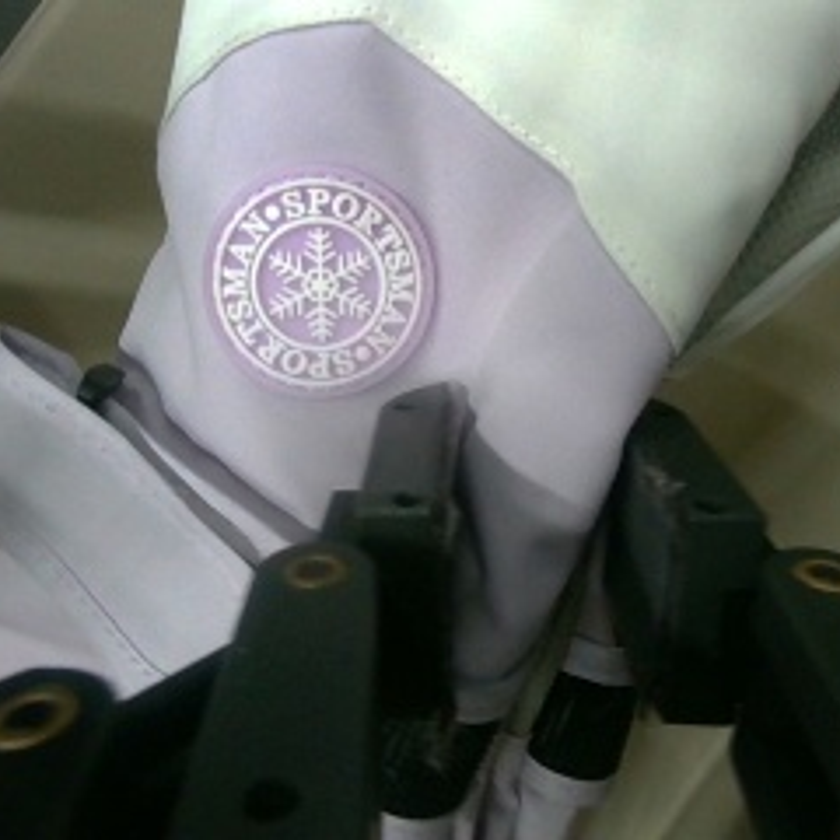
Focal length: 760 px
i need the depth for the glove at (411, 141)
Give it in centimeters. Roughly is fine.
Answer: I'd estimate 9 centimeters.
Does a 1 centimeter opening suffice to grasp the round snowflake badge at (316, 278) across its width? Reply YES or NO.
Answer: NO
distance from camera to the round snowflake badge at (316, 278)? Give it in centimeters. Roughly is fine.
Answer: Estimated at 9 centimeters.
